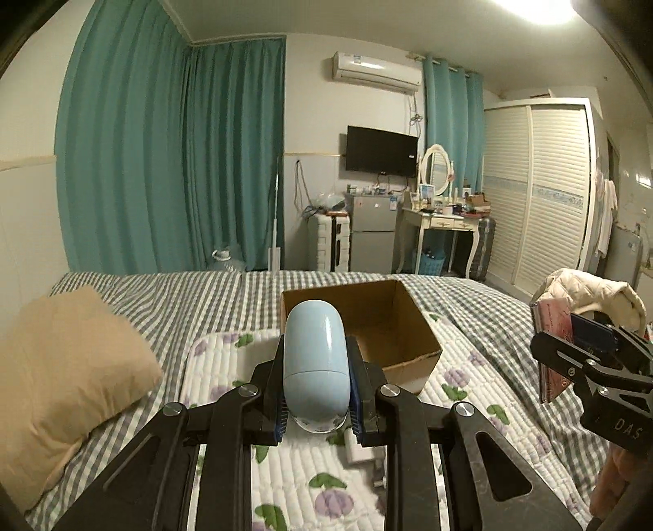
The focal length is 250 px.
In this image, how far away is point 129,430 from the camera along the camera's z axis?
0.200 meters

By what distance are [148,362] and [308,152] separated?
2193mm

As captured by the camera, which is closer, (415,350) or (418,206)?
(415,350)

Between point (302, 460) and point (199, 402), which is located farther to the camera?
point (199, 402)

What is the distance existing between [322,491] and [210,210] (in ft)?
7.658

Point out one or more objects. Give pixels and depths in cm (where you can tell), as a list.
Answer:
- open cardboard box [391, 326]: 47.7 cm
- tin [557, 318]
- flowered quilt [229, 367]: 38.9 cm
- tan pillow [69, 375]
- pale blue capsule-shaped case [316, 363]: 7.7 cm
- white flat box [361, 449]

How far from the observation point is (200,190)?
203.1cm

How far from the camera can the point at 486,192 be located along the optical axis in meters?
2.250

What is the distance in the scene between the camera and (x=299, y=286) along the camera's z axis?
0.618 metres

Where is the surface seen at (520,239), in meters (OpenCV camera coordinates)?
(2.029, -0.397, 1.856)

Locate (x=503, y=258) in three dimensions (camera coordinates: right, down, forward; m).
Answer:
(1.970, -0.224, 2.097)

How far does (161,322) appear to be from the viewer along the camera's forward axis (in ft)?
1.493

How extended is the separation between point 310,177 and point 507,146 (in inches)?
84.09

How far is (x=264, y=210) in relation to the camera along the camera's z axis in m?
2.229

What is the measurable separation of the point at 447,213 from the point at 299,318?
7.931ft

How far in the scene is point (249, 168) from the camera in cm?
206.6

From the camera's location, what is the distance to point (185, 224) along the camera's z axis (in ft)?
6.718

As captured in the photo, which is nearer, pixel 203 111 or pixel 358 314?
pixel 358 314
